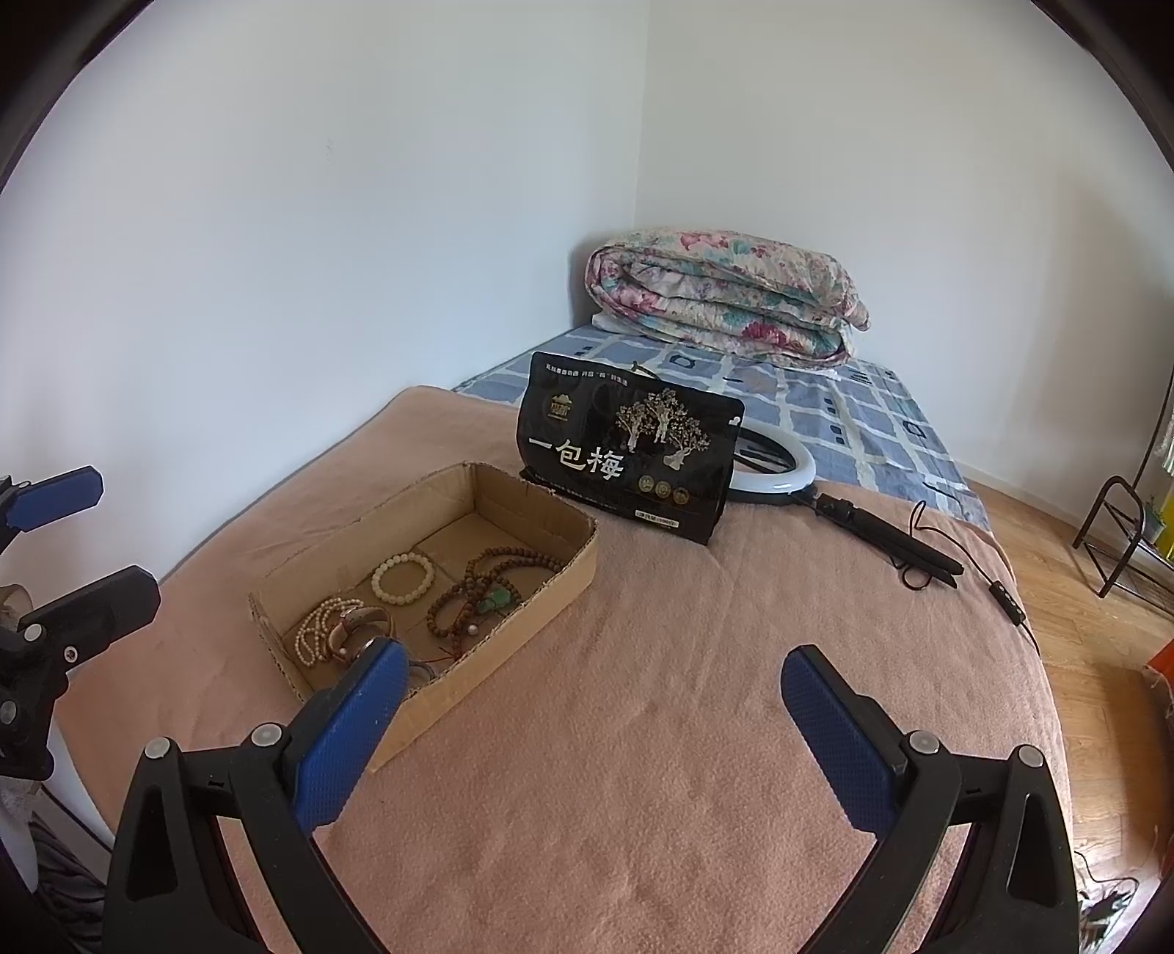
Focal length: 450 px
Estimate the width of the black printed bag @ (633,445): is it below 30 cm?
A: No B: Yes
B
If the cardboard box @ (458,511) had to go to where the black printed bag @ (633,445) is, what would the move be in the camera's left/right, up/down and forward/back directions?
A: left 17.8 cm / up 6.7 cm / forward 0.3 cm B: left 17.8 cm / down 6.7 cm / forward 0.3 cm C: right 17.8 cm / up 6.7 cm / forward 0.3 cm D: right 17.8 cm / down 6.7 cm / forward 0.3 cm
C
